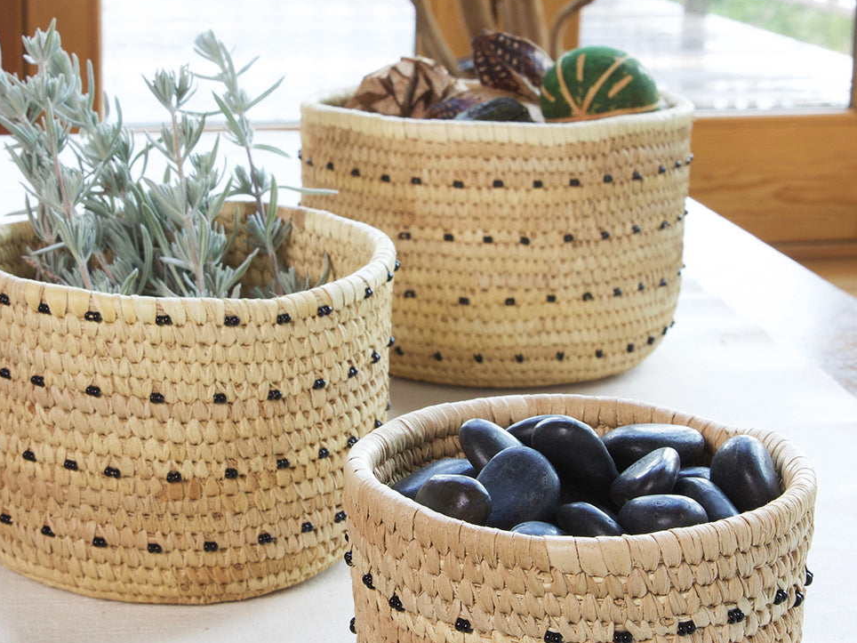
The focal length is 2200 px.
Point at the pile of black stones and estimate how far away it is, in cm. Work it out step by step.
Position in the image: (592, 479)
Edges: (396, 482), (780, 479)
Span in pixels = √((780 − 396)² + (482 − 479)²) = 384 px
Actual span ≈ 14.1 cm
Depth = focal length × actual span ÷ span in pixels = 2200 × 14.1 ÷ 384 = 80.8 cm
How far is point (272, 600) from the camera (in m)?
0.99
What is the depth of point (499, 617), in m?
0.76
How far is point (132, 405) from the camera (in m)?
0.95
